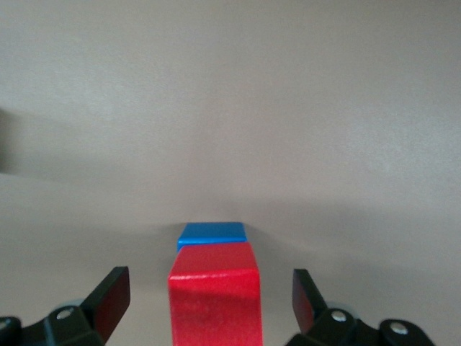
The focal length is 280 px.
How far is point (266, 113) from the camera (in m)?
0.236
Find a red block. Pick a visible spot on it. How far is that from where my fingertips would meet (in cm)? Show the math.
Where the fingertips would meet: at (214, 275), depth ≈ 16.4 cm
Red block: at (214, 298), depth ≈ 14.4 cm
Forward = object depth - fingertip depth = 14.4 - 16.4 = -2.0 cm
Right of the fingertips ≈ 0.1 cm
Down from the fingertips ≈ 0.5 cm
Total distance = sqrt(forward^2 + right^2 + down^2) = sqrt((-2.0)^2 + 0.1^2 + 0.5^2) = 2.1 cm
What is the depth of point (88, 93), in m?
0.231
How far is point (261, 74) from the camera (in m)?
0.233
